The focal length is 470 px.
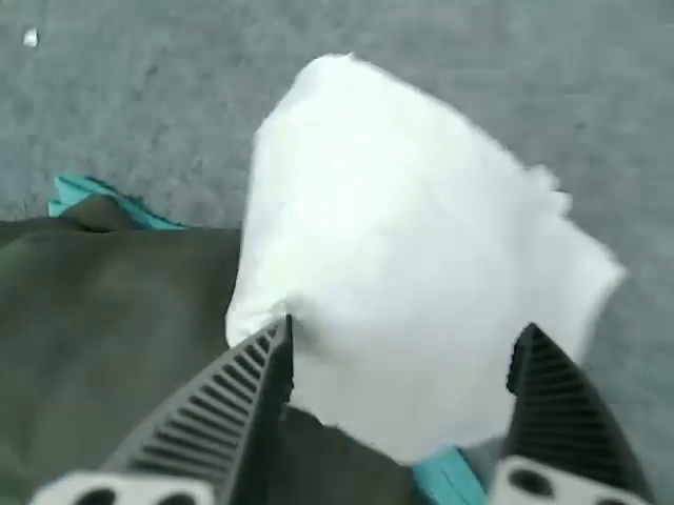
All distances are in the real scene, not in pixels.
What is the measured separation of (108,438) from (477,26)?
0.268m

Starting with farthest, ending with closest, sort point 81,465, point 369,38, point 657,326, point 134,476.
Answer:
point 369,38 > point 657,326 > point 81,465 > point 134,476

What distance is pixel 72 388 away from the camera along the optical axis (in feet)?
0.572

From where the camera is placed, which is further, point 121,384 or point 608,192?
point 608,192

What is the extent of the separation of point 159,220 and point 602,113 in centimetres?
24.2

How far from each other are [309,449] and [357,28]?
218 mm

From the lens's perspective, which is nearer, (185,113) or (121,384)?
(121,384)

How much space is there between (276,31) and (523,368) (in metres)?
0.230

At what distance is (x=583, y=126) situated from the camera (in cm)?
25.7

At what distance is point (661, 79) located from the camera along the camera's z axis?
26.4 cm

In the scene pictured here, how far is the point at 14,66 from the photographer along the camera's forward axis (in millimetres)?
253

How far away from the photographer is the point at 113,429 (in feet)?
0.551

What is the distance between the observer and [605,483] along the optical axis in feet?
0.247

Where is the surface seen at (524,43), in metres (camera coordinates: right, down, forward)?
(0.105, -0.117, 0.266)

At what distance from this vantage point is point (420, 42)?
0.264 meters

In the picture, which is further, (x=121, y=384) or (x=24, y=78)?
(x=24, y=78)

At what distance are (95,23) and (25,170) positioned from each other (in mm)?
89

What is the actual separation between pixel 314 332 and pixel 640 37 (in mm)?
265

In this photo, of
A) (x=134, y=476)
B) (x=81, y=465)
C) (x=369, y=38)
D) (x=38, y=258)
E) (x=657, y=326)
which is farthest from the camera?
(x=369, y=38)

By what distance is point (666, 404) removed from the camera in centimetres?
23.0

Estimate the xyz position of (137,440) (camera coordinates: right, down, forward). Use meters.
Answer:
(-0.035, 0.033, 0.083)

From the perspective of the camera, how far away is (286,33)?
0.263 metres

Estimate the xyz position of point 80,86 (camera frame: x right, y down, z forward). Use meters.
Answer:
(-0.135, -0.088, 0.252)
